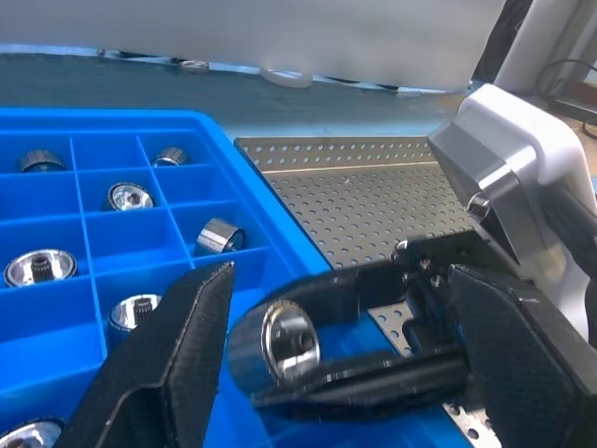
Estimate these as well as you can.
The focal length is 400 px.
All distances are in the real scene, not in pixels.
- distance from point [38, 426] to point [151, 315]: 12 centimetres
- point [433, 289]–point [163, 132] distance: 27 centimetres
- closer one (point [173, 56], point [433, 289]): Point [433, 289]
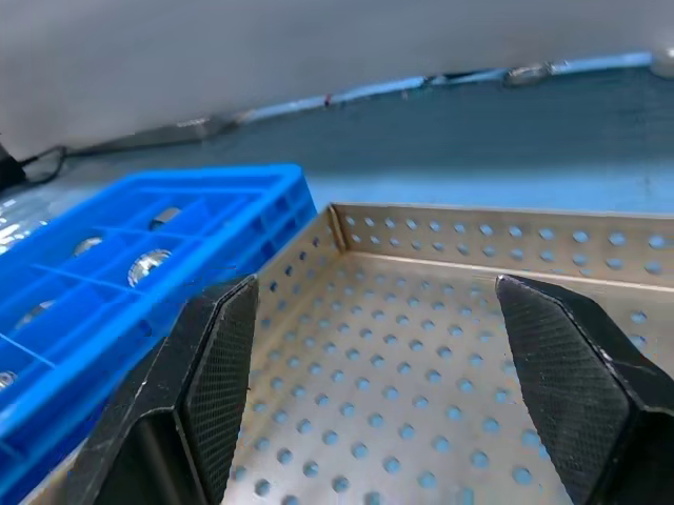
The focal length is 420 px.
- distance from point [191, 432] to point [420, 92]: 55 centimetres
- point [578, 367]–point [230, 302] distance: 6 centimetres
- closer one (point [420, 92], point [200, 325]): Point [200, 325]
